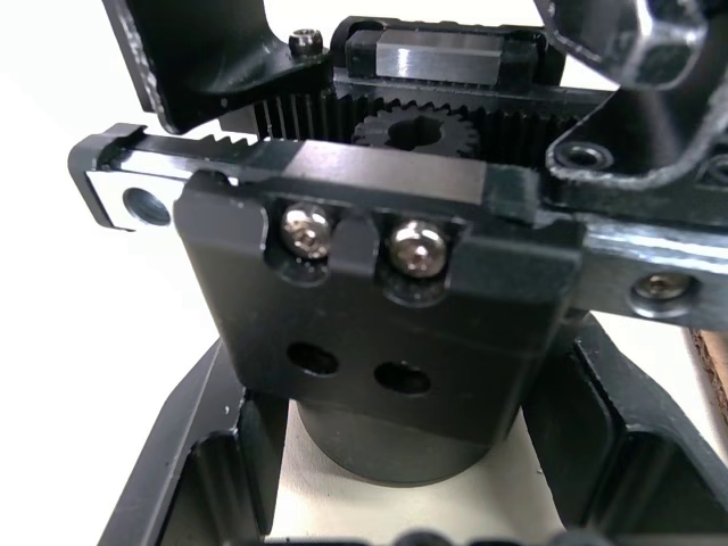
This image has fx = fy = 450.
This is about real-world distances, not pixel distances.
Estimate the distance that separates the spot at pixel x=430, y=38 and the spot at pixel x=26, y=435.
111 mm.
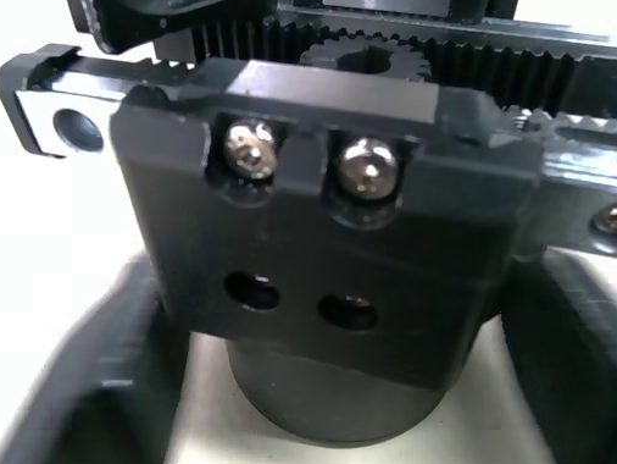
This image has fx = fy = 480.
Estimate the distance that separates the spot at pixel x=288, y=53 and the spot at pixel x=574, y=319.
57 mm.
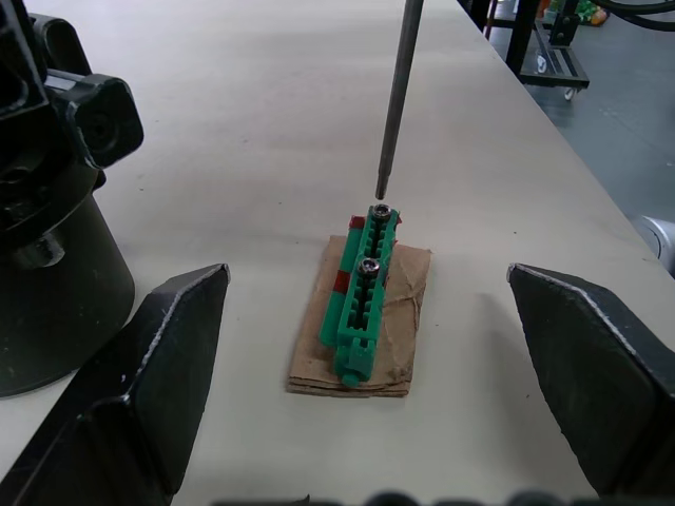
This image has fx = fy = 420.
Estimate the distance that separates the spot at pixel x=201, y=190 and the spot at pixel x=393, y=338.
85 mm.
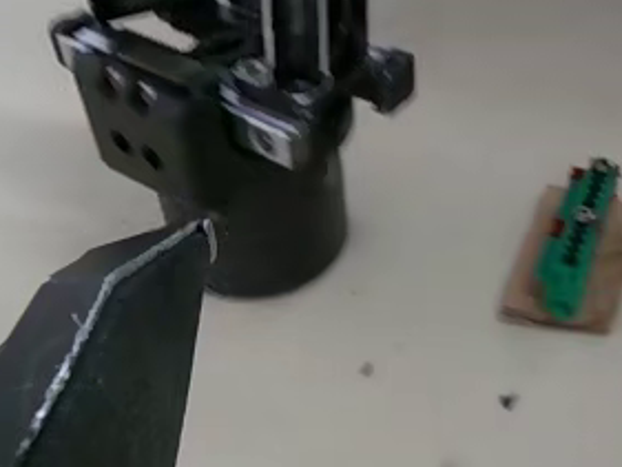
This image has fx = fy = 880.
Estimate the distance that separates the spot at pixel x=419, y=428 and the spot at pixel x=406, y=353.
21 mm.
